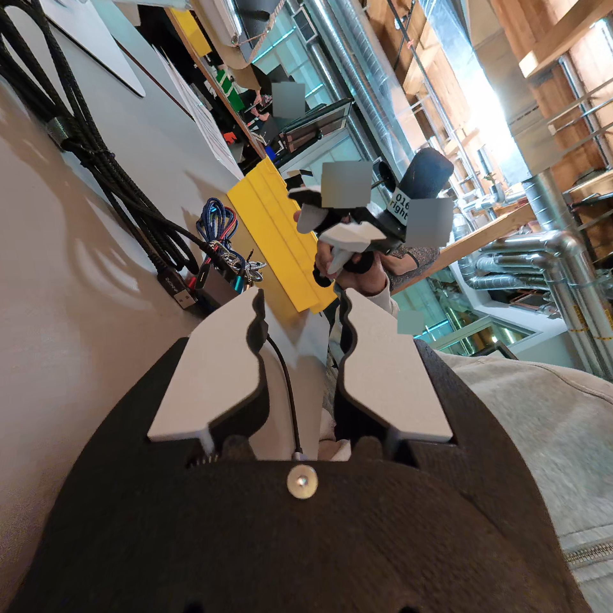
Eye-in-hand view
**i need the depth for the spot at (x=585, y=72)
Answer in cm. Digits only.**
222.2

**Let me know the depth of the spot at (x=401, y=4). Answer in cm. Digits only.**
375.2

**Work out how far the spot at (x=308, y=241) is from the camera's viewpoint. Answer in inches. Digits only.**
18.5

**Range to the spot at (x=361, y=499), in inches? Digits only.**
1.9

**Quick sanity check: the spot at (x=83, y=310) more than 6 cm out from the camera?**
yes

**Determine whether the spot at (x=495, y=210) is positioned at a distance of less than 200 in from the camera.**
yes

